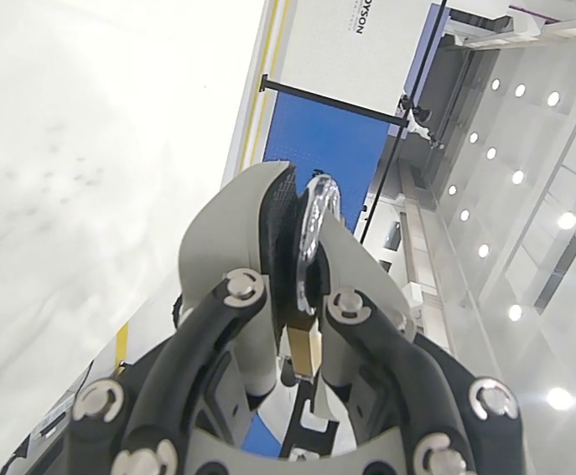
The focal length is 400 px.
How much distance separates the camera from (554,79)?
8.756 metres

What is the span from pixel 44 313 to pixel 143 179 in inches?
5.74

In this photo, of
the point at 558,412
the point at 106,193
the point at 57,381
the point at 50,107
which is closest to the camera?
the point at 50,107

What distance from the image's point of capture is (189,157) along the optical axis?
1.606 ft

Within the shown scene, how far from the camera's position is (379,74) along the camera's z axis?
289.4 centimetres

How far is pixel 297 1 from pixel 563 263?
8.096m

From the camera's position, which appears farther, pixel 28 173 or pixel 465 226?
pixel 465 226

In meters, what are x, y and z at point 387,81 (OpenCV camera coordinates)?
(0.751, -1.172, 2.904)

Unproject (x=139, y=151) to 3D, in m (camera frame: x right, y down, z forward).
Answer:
(-0.134, -0.078, 0.361)

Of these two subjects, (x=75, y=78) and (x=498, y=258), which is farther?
(x=498, y=258)

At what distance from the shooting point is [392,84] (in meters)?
2.901

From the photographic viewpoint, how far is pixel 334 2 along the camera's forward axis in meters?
2.751

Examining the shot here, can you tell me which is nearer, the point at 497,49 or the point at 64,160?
the point at 64,160

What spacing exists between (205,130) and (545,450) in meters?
9.284

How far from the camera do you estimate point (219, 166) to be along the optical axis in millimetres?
638

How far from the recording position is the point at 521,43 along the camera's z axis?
9661 mm

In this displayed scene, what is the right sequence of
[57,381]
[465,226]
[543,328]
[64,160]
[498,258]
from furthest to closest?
1. [465,226]
2. [498,258]
3. [543,328]
4. [57,381]
5. [64,160]

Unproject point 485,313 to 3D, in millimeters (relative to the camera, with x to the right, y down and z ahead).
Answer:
(4662, 1804, 9339)

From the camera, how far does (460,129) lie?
36.502ft

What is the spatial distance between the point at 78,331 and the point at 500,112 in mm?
12001

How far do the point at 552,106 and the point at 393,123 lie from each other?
8.143 meters

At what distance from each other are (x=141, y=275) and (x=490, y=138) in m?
11.723

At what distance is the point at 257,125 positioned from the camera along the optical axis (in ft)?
11.071
